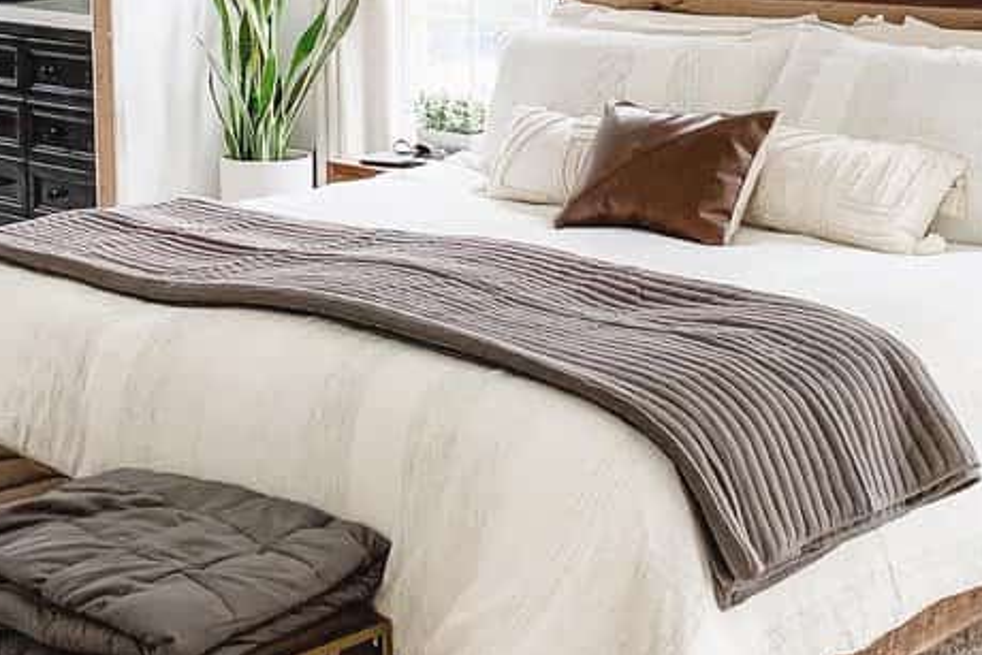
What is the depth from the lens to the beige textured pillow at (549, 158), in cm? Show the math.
Edges: (490, 158), (589, 158)
Physical size across the line of sight ≈ 21.4 cm
Size in the image = 589 − 490 = 99 px
Focal length ≈ 1890 px
Depth = focal length × physical size / size in the image = 1890 × 21.4 / 99 = 408.5 cm
